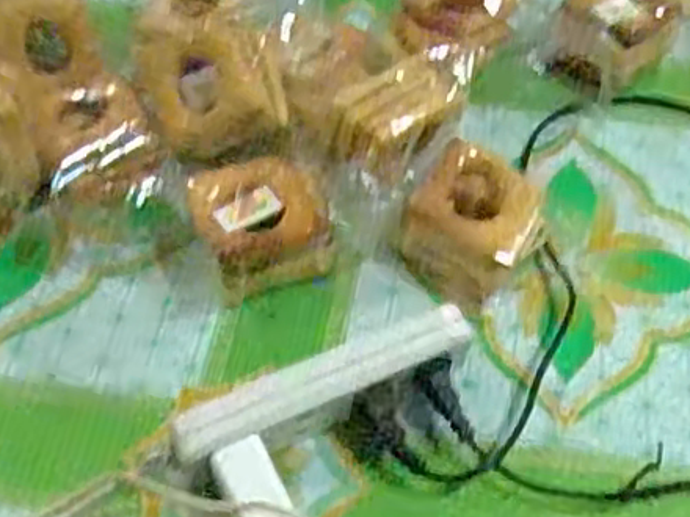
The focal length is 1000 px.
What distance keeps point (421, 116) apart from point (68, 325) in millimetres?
217

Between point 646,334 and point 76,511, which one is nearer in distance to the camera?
point 76,511

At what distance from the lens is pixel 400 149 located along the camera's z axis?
0.54m

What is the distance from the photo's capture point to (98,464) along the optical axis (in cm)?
47.4

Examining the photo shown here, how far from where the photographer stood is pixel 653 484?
0.47m

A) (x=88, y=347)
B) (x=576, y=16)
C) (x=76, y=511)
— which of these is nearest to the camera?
(x=76, y=511)

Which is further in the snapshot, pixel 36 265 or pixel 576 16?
pixel 576 16

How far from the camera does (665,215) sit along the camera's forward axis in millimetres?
568

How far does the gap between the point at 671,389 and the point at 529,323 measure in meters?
0.08

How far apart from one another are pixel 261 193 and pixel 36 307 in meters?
0.14

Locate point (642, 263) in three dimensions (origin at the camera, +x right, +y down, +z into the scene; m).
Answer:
(0.165, 0.003, 0.549)

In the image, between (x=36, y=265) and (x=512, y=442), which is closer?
(x=512, y=442)

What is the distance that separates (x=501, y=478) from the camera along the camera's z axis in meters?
0.47

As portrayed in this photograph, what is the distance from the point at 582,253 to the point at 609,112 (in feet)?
0.35

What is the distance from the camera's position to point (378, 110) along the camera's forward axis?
542mm

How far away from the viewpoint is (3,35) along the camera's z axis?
23.02 inches

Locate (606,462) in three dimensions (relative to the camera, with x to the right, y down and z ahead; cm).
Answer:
(12.5, 9.8, 47.6)

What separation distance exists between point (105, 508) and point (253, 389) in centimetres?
8.6

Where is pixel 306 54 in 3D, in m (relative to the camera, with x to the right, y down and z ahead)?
(-0.022, -0.118, 0.579)

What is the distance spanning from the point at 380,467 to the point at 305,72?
0.23 metres

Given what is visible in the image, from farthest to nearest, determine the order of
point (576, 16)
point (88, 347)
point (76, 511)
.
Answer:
point (576, 16), point (88, 347), point (76, 511)

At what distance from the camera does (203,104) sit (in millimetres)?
552

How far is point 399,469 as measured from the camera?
0.47 metres
